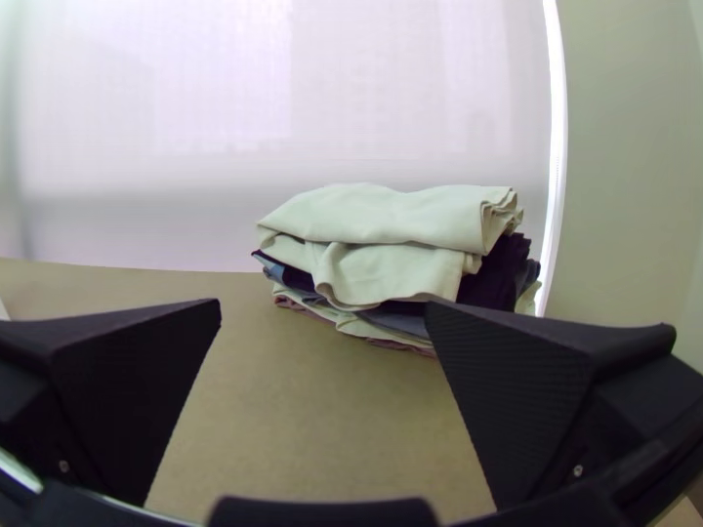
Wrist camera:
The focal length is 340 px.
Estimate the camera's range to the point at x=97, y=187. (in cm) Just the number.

54.4

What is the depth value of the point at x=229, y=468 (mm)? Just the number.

196

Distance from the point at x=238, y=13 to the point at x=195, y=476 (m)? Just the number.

0.678

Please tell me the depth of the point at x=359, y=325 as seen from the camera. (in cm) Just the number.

36.7

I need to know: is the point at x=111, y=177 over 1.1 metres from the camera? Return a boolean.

False

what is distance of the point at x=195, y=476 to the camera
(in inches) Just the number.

7.2

